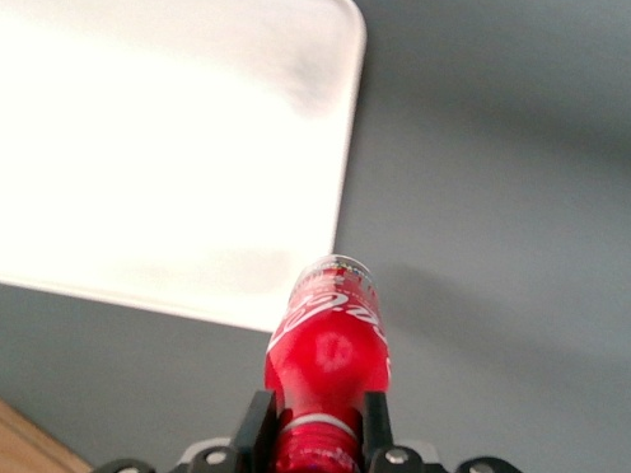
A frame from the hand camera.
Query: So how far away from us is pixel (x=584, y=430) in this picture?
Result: It's roughly 397mm from the lens.
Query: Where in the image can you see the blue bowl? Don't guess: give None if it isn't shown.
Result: None
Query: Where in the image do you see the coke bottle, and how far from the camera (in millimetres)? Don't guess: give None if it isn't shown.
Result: (x=326, y=350), 176mm
